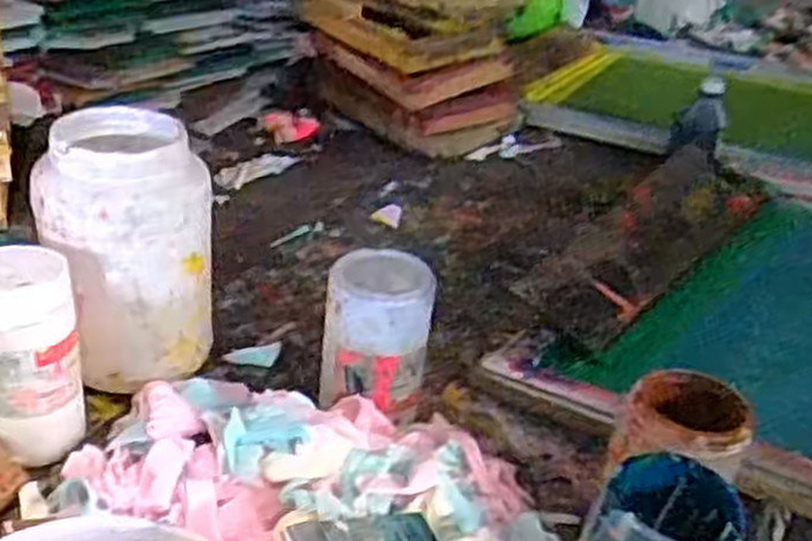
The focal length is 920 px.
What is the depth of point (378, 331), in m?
0.80
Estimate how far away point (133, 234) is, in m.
0.78
